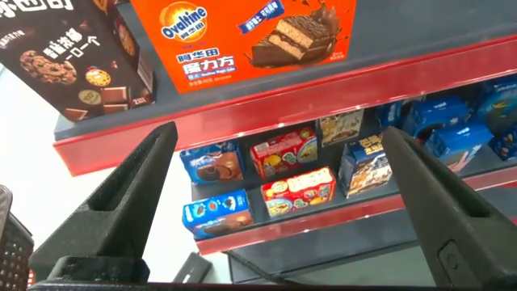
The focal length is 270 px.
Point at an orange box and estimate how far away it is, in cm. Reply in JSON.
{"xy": [227, 41], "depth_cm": 22.6}
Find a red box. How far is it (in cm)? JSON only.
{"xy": [304, 190], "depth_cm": 54.9}
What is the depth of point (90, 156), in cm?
27.0
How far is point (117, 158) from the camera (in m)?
0.28
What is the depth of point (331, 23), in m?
0.23
